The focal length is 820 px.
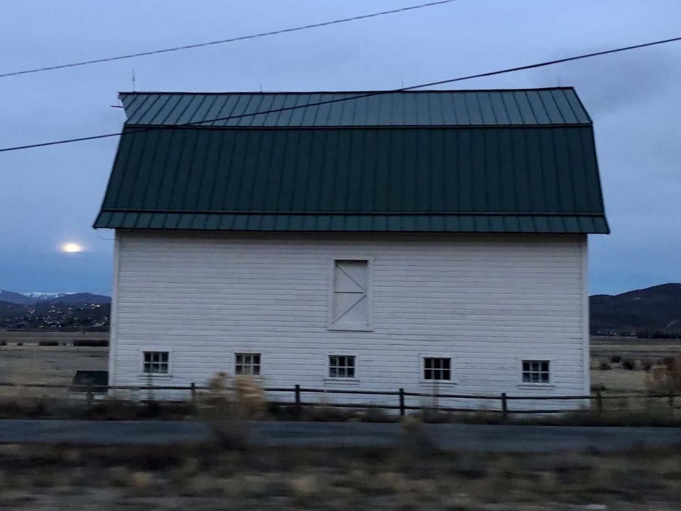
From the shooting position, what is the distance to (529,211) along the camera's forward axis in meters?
20.9

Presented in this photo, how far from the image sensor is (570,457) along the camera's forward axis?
11.4m

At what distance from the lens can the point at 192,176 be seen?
74.2ft

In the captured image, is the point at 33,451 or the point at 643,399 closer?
the point at 33,451

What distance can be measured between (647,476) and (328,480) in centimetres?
389

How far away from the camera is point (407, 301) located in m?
21.1

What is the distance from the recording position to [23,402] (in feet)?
62.9

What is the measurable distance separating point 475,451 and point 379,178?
11281 millimetres

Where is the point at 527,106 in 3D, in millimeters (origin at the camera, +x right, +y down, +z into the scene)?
(5577, -4451, 24205)

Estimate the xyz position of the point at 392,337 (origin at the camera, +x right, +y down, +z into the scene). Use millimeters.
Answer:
(1347, 2115, 21063)

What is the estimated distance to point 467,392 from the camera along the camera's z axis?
67.8 feet

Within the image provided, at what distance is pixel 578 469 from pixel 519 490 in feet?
5.58

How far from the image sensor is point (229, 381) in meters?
16.6

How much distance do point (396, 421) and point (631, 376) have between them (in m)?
25.9

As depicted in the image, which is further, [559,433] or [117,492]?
[559,433]

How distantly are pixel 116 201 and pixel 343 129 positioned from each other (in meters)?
6.54

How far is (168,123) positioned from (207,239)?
14.0ft

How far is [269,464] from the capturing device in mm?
10712

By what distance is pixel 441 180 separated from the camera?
2174cm

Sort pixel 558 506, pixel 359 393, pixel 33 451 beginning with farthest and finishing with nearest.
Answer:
pixel 359 393 → pixel 33 451 → pixel 558 506

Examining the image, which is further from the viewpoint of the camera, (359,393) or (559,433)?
(359,393)

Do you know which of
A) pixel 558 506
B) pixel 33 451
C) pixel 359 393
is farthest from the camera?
pixel 359 393

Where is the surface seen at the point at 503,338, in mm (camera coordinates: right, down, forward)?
(4165, 2115, 20746)
